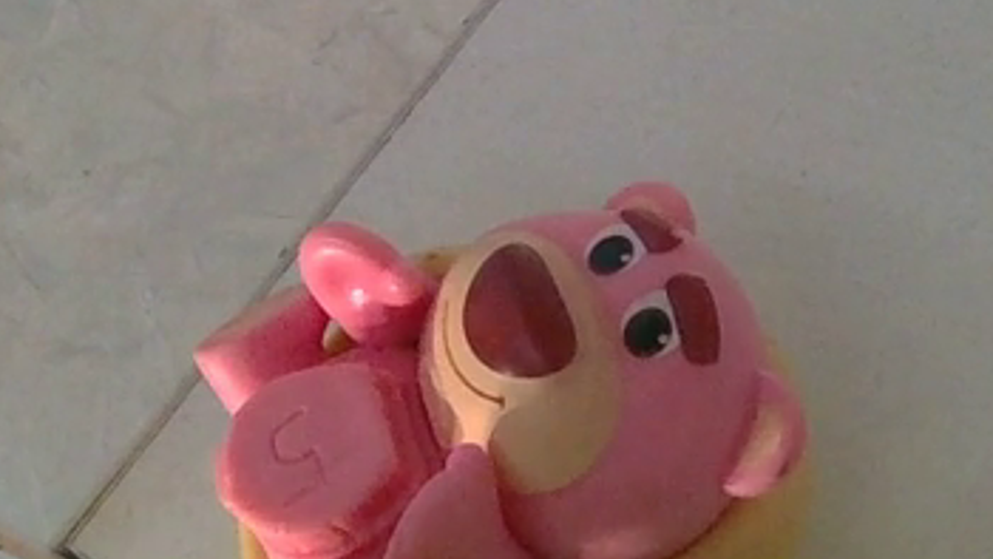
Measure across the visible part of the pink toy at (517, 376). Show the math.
Actual span: about 4.8 cm
Edges: (263, 546), (707, 250)
Span in the image = sqrt((707 - 263)^2 + (546 - 250)^2) = 534 px
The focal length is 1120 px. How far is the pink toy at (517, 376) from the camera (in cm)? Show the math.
Depth = focal length * actual span / span in the image = 1120 * 4.8 / 534 = 10.1 cm
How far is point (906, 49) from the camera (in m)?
0.152
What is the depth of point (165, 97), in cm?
44.3
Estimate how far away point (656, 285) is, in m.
0.102
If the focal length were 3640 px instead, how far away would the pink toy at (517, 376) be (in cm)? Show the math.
Depth = focal length * actual span / span in the image = 3640 * 4.8 / 534 = 32.7 cm
